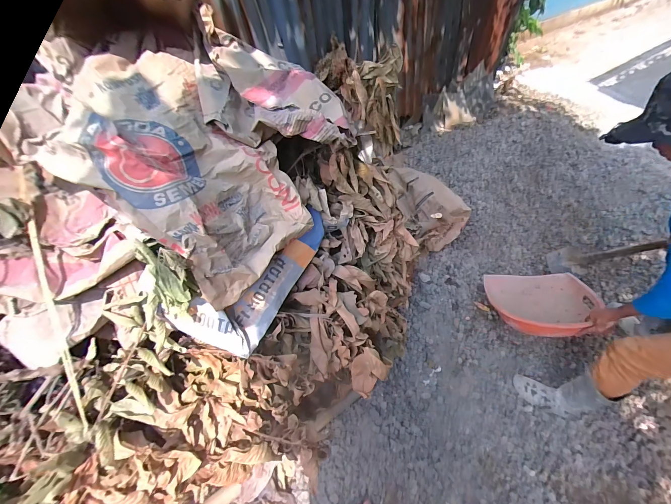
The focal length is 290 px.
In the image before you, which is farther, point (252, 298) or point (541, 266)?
point (541, 266)

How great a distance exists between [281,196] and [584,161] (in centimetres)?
198.5

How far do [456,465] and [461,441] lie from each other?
8.9 centimetres

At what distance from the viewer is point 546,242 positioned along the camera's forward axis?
1.691 meters

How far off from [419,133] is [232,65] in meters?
1.960

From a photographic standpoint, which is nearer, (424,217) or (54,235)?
(54,235)

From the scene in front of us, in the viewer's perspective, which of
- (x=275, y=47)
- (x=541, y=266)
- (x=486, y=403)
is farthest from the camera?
(x=541, y=266)

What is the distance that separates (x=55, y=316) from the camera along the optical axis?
0.714m

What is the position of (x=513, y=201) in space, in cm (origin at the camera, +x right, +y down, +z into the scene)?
(104.6, -29.8, 172.4)

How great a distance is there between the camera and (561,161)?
5.593 ft

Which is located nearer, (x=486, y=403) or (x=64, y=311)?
(x=64, y=311)

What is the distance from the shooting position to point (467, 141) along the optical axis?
187.6 centimetres

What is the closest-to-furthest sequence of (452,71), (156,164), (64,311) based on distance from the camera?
(156,164), (64,311), (452,71)

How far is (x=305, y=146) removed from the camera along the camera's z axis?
3.437ft

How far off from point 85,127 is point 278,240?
43.2 cm

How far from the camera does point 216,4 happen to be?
122.7cm

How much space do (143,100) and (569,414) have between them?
186.3 cm

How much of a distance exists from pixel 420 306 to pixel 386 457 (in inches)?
26.09

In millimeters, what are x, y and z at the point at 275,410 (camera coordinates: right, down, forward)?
(-171, 454, 839)

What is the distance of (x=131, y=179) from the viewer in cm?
56.9

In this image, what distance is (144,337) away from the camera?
712mm

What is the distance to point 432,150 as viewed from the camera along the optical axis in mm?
2120

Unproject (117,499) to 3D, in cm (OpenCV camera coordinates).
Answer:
(-49.5, 56.1, 66.5)
